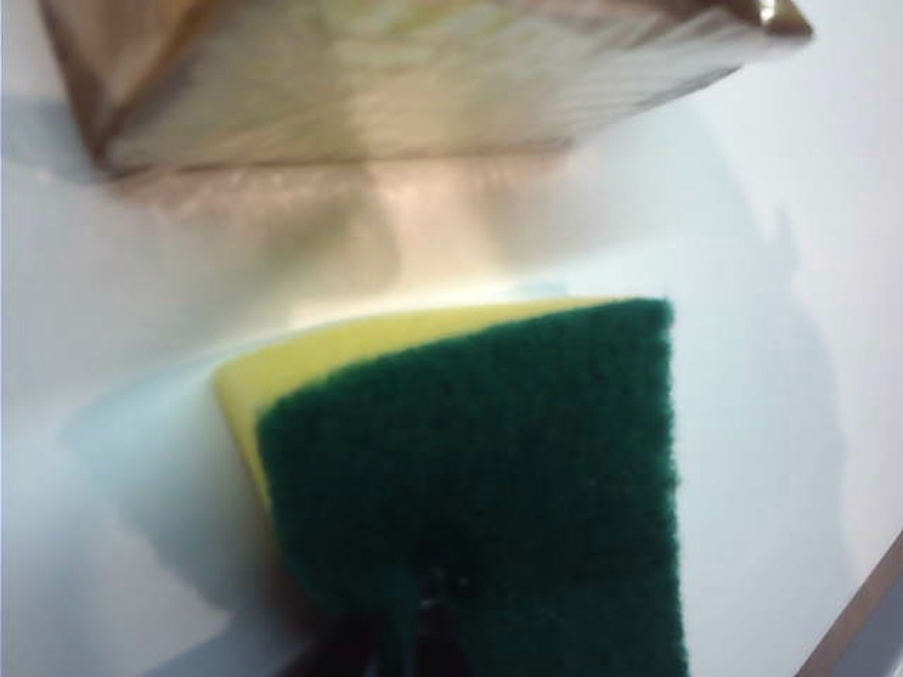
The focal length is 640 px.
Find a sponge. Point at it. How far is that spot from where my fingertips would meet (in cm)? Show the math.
Where the fingertips would meet: at (400, 596), depth ≈ 9.5 cm
Sponge: at (487, 443), depth ≈ 8.7 cm
Ahead = object depth − fingertip depth = 8.7 − 9.5 = -0.8 cm
Right of the fingertips ≈ 1.2 cm
Down from the fingertips ≈ -2.4 cm
Straight-line distance = √(ahead² + right² + down²) = √((-0.8)² + 1.2² + (-2.4)²) = 2.8 cm
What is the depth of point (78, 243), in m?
0.082
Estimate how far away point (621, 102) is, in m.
0.116
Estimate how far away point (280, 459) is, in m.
0.076
